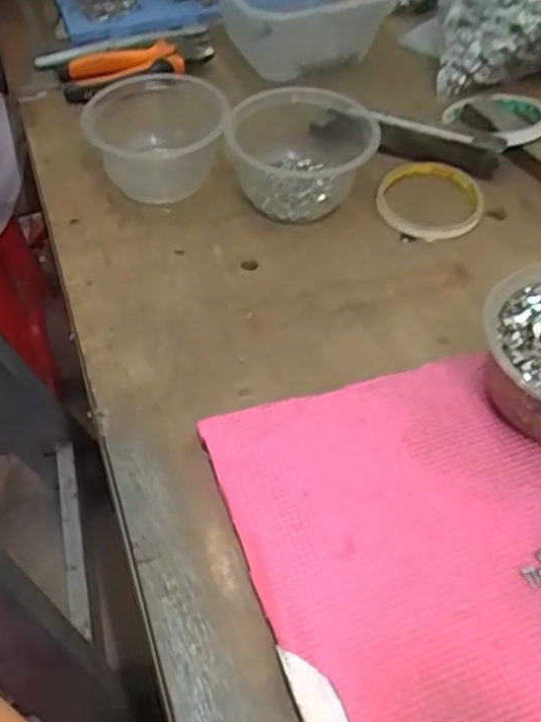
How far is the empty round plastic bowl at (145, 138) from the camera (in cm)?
59.2
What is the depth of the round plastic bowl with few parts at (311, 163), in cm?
58.1
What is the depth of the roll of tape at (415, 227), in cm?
57.6
